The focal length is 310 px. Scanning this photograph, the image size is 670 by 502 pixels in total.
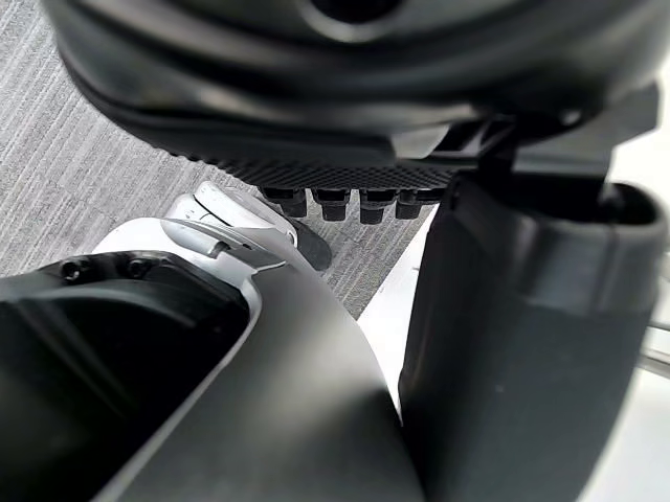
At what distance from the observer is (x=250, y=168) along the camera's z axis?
7.8 cm

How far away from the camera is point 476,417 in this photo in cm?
5.1

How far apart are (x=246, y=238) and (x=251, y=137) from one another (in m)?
0.165

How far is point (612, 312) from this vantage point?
4.1cm

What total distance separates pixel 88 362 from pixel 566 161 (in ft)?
0.391

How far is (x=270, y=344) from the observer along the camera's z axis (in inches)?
2.96

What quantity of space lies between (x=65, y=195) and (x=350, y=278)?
54.1cm

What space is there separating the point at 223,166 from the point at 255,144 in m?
0.024

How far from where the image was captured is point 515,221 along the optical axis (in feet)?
0.142

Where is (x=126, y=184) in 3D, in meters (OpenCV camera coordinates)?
(-0.401, -0.149, 0.562)

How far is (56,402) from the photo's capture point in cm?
7.5

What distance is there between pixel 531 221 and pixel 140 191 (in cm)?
67.8

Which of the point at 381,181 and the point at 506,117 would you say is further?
the point at 381,181

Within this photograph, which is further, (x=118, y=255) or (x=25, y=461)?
(x=118, y=255)

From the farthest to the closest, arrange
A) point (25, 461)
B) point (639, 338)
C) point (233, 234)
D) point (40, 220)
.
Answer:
point (40, 220), point (233, 234), point (25, 461), point (639, 338)

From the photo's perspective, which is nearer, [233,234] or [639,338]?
[639,338]

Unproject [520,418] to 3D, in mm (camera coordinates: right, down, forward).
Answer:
(26, 23, 48)

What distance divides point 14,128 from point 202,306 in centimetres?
71.8

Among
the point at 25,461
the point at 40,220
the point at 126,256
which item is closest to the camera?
the point at 25,461

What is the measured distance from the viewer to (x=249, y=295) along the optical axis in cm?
9.8

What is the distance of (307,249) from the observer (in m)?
0.595

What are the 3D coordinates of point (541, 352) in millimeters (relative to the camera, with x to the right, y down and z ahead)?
(27, 12, 44)

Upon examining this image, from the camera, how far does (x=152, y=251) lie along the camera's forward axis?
14.3 centimetres
